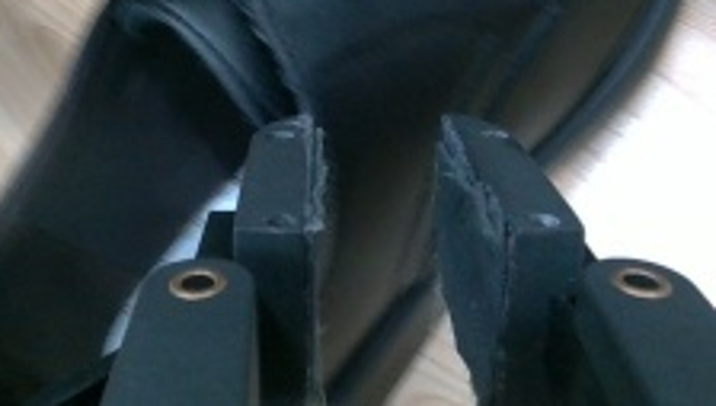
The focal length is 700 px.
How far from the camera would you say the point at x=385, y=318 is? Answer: Approx. 16.9 centimetres
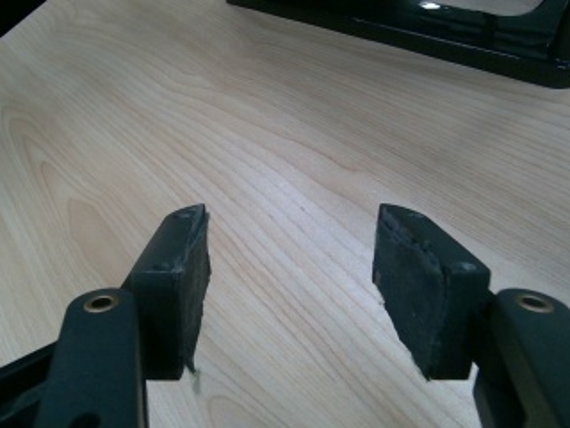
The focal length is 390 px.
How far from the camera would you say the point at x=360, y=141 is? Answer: Approx. 21.7 centimetres
